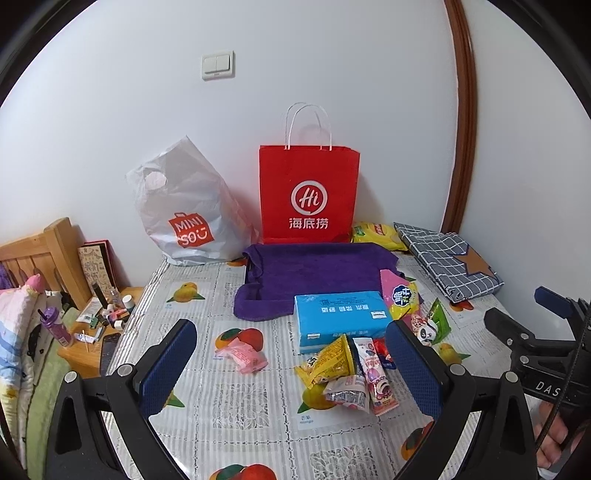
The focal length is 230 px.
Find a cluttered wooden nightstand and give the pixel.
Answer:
[96, 325]

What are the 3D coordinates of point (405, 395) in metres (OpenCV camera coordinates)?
(0.170, 0.207, 0.261)

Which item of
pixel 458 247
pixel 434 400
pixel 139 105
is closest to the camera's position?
pixel 434 400

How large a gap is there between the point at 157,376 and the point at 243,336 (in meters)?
0.318

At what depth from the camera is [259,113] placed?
510 millimetres

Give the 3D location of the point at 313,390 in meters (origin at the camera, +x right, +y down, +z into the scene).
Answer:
(0.030, 0.191, 0.283)

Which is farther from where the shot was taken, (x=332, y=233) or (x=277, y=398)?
(x=332, y=233)

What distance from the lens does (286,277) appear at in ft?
1.669

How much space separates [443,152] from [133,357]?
1.015m

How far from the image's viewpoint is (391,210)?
69.3cm

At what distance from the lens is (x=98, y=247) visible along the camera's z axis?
584 millimetres

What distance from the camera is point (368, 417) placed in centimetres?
23.9

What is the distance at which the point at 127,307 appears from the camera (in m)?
0.554

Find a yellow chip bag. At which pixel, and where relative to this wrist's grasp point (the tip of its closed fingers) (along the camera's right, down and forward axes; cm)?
(376,235), offset (24.5, -9.7, 48.8)

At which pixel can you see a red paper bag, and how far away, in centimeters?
[308,192], 51.1 centimeters

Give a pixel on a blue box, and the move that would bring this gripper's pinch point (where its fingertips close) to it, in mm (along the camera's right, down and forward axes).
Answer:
(341,321), offset (76, 64, 197)

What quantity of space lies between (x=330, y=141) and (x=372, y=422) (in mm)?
638

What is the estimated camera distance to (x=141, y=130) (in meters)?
0.473

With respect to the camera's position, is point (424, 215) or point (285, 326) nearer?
point (285, 326)

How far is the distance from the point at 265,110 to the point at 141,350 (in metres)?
0.619

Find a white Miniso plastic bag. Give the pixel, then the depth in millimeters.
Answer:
[184,211], 444 millimeters

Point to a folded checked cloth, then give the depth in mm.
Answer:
(450, 259), 564 mm

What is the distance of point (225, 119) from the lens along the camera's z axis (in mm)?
506
